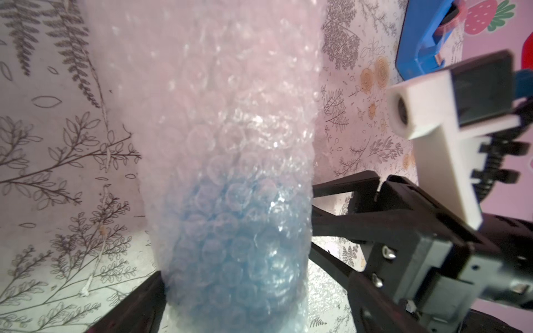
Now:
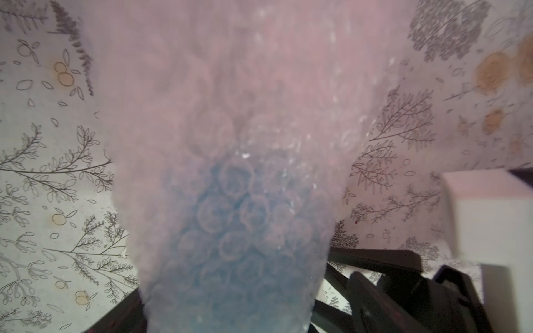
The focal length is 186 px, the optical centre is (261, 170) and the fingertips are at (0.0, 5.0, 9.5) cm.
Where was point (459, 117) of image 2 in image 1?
[357, 107]
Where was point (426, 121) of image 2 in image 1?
[342, 111]
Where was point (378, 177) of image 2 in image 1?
[324, 153]
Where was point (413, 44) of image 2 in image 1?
[328, 57]
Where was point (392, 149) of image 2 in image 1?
[328, 132]
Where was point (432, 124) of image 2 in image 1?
[346, 112]
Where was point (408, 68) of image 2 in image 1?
[328, 73]
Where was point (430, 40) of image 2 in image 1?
[336, 55]
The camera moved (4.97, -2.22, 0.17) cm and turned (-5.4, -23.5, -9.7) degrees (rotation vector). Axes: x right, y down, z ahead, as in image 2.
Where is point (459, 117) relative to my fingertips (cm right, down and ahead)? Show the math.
In image 1: (357, 107)
Lens distortion: small
Corrected for the turn = (357, 107) rotated by (5.4, 23.5, 9.7) degrees = (516, 88)
Parallax in x = 516 - 459 = 57 px
Pixels from centre = 516 - 261 = 255 px
Depth = (focal length · move right - pixels from centre · move ahead) / parallax = (186 · 4.97 - 255 · 0.17) / 57 = (924.42 - 43.35) / 57 = 881.07 / 57 = 15.5 cm
Right of the camera ≈ 16.6 cm
Down from the camera ≈ -4.2 cm
Offset = (right, down, depth) - fingertips = (16.6, -4.2, 15.5) - (0.0, 5.0, 9.5) = (16.6, -9.2, 6.0) cm
Between the fingers? no
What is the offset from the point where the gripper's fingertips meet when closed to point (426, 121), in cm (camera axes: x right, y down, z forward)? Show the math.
In image 1: (342, 111)
Lens distortion: small
Corrected for the turn = (342, 111) rotated by (5.4, 23.5, 9.7) degrees = (484, 94)
Parallax in x = 484 - 426 = 58 px
Pixels from centre = 484 - 261 = 223 px
Depth = (focal length · move right - pixels from centre · move ahead) / parallax = (186 · 4.97 - 223 · 0.17) / 58 = (924.42 - 37.91) / 58 = 886.51 / 58 = 15.3 cm
Right of the camera ≈ 13.6 cm
Down from the camera ≈ -3.8 cm
Offset = (right, down, depth) - fingertips = (13.6, -3.8, 15.3) - (0.0, 5.0, 9.5) = (13.6, -8.8, 5.8) cm
Between the fingers? no
